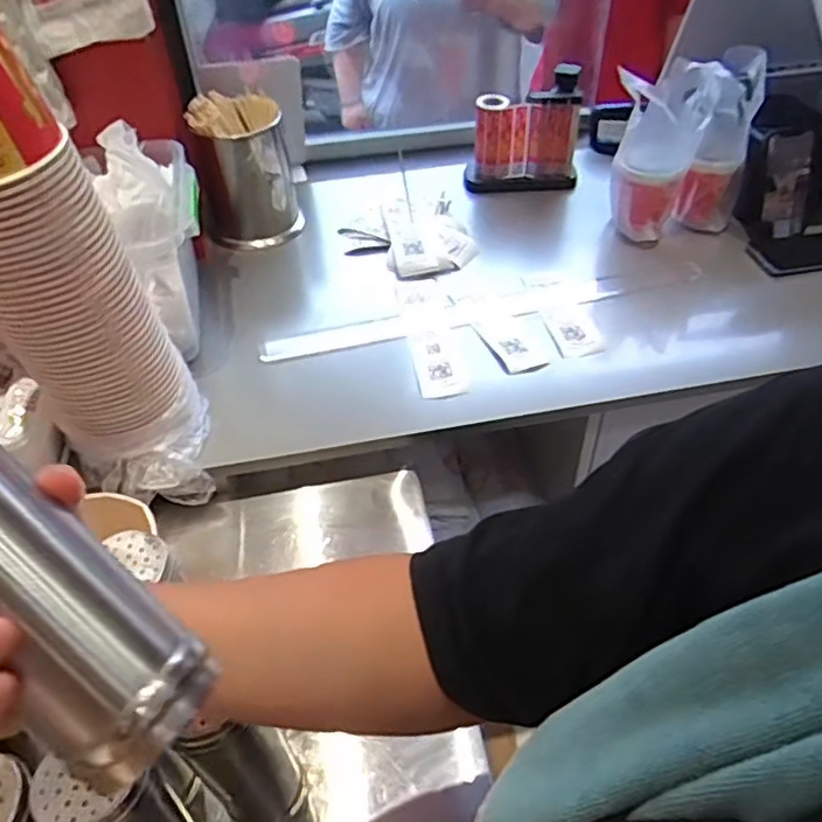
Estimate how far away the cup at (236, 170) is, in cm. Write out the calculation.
Edges: (215, 91), (254, 248)
Actual size ~ 23.8 cm
Size in pixels = sqrt((254 - 215)**2 + (248 - 91)**2) = 162 px
Focal length ~ 690 px
Depth = focal length * actual size / size in pixels = 690 * 23.8 / 162 = 101.4 cm
